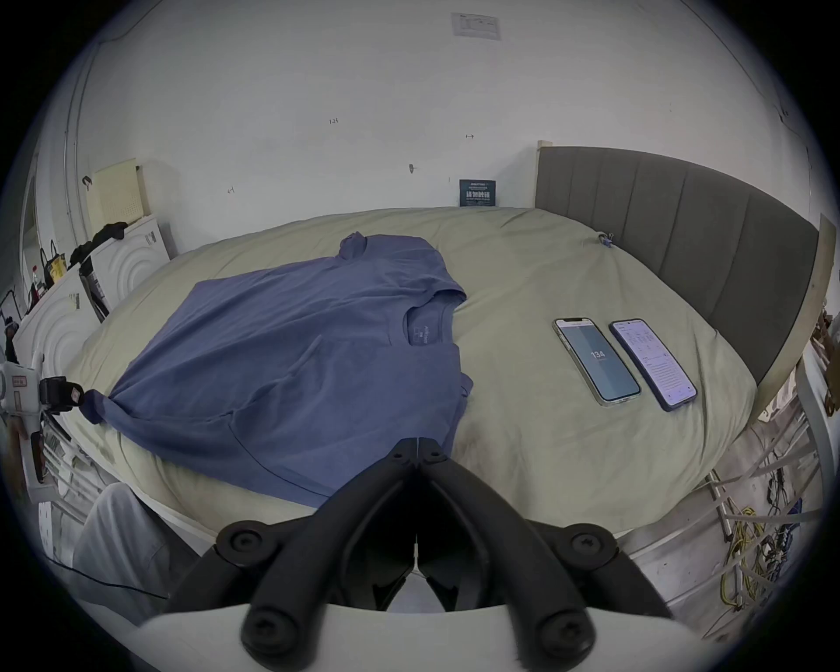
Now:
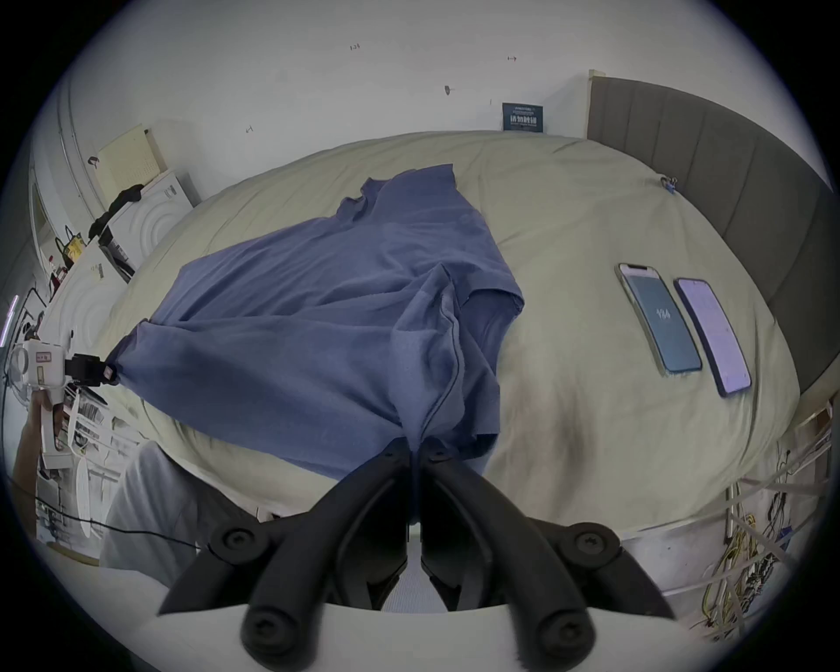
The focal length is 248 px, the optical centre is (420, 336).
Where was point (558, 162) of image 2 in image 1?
[505, 235]
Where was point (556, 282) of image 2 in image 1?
[500, 341]
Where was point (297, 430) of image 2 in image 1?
[282, 471]
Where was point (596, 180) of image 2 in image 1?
[538, 247]
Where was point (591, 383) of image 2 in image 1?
[533, 418]
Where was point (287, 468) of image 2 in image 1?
[272, 505]
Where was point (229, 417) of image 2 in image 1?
[216, 459]
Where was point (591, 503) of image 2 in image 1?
[547, 514]
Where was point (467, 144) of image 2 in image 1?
[426, 222]
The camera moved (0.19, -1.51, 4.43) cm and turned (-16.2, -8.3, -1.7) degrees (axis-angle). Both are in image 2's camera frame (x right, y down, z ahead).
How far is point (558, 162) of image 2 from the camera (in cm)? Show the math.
Same point in image 1: (505, 235)
Lens distortion: too large to triangulate
Estimated depth ≈ 39.4 cm
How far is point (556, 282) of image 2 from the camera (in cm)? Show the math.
Same point in image 1: (500, 341)
Lens distortion: too large to triangulate
Estimated depth ≈ 22.1 cm
